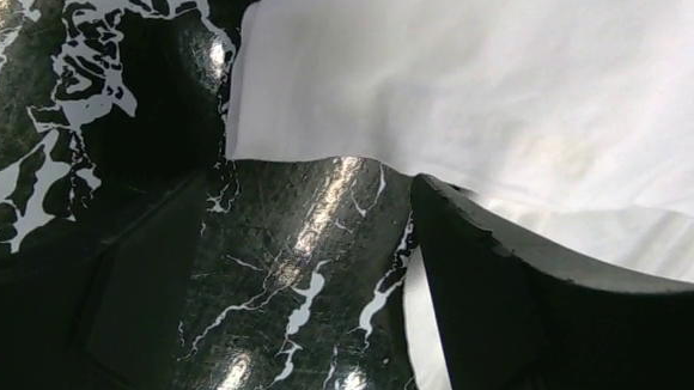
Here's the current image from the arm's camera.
Exercise: find the lateral displacement from the fingertips to the white cloth at (405, 72). Right 0.033 meters
how far is the white cloth at (405, 72) in front of gripper along the direction its pointing 0.035 meters
